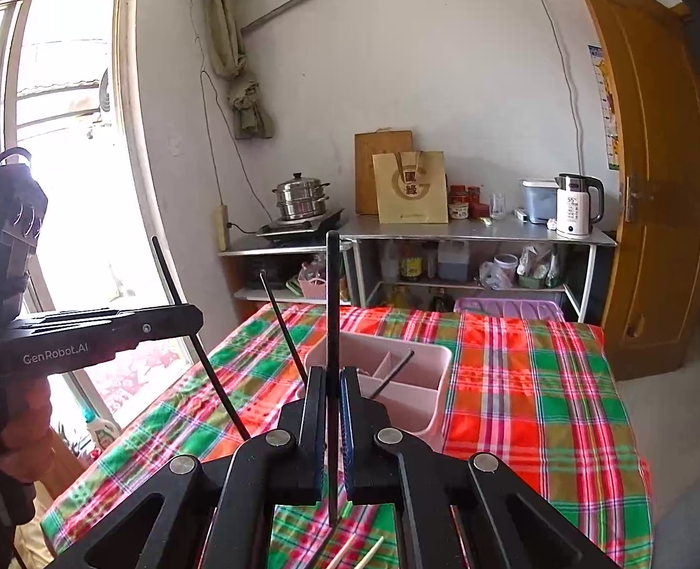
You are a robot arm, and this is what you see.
From the lens, the spot at pixel <245, 89> is about 1.42 m away.
The spot at pixel <577, 391> lies at roughly 0.36 m from the camera.
The spot at pixel <188, 85> sits 1.16 m from the camera.
The camera is separated from the spot at pixel <328, 393> by 0.11 m.
